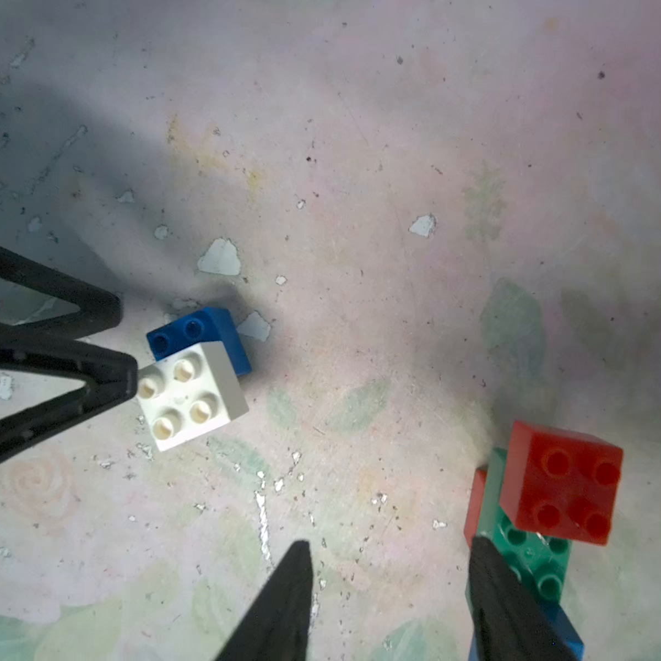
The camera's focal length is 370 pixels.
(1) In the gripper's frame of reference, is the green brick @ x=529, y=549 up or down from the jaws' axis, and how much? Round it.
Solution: Down: 0.05 m
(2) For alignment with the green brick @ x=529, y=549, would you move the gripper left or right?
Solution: Right
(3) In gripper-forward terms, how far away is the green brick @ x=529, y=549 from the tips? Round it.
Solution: Approximately 0.03 m
